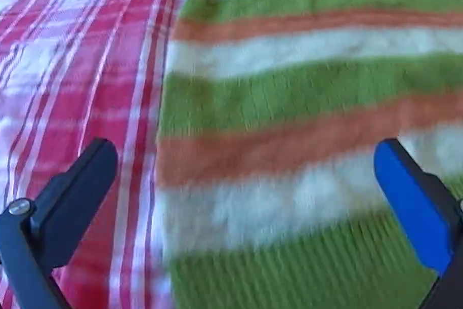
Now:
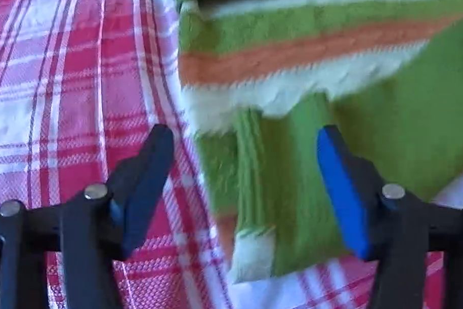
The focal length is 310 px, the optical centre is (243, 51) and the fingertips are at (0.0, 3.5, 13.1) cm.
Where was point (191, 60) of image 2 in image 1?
[186, 25]
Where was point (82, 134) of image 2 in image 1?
[84, 72]
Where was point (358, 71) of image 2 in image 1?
[340, 45]
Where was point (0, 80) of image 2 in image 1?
[36, 35]
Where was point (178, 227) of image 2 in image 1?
[133, 151]
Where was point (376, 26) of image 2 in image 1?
[377, 11]
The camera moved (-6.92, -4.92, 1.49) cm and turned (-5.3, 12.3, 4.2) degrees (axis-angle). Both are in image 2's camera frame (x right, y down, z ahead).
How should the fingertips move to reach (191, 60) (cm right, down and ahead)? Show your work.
Match in image 1: (186, 25)
Lens distortion: small
Without the rotation = (186, 25) rotated by (5.3, -12.3, -4.2) degrees = (109, 0)
Disparity in x = 109 - 191 = -82 px
Pixels from centre = 109 - 243 = -134 px
Depth = (focal length * move right - pixels from centre * move ahead) / disparity = (310 * (-6.92) - (-134) * 1.49) / (-82) = (-2145.2 - (-199.66)) / (-82) = -1945.54 / (-82) = 23.7 cm
Right of the camera = (x - centre x) * depth / focal length = (191 - 243) * 23.7 / 310 = -4.0 cm
Down from the camera = (y - centre y) * depth / focal length = (60 - 51) * 23.7 / 310 = 0.7 cm
Offset = (right, down, depth) - fingertips = (-4.0, 0.7, 23.7) - (0.0, 3.5, 13.1) = (-4.0, -2.8, 10.6) cm
Between the fingers? no
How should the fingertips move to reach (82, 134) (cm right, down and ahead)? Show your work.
Match in image 1: (84, 72)
Lens distortion: large, but it has little effect on this depth
Without the rotation = (84, 72) rotated by (5.3, -12.3, -4.2) degrees = (-10, 60)
Disparity in x = -10 - 82 = -92 px
Pixels from centre = -10 - 243 = -253 px
Depth = (focal length * move right - pixels from centre * move ahead) / disparity = (310 * (-6.92) - (-253) * 1.49) / (-92) = (-2145.2 - (-376.97)) / (-92) = -1768.23 / (-92) = 19.2 cm
Right of the camera: about -11.4 cm
Down from the camera: about 5.8 cm
Offset = (right, down, depth) - fingertips = (-11.4, 5.8, 19.2) - (0.0, 3.5, 13.1) = (-11.4, 2.3, 6.1) cm
Between the fingers? no
